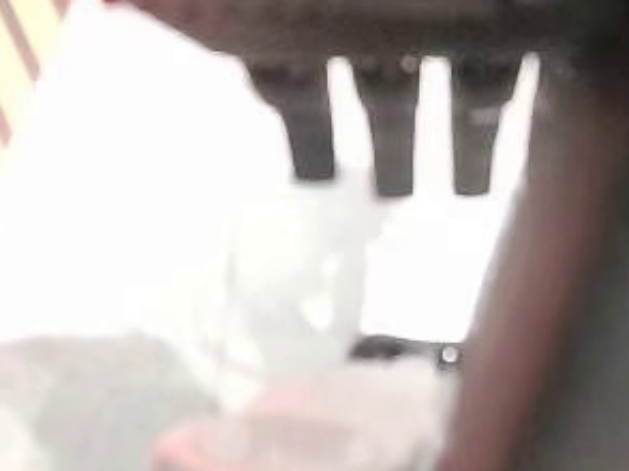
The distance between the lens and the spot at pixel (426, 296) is 47.4 centimeters.
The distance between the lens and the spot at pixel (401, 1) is 5.8 centimeters.
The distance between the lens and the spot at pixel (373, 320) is 48.3 centimeters.
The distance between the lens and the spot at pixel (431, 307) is 47.2 centimeters.
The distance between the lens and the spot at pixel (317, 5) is 6.2 centimeters.
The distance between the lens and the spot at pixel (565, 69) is 6.0 centimeters.
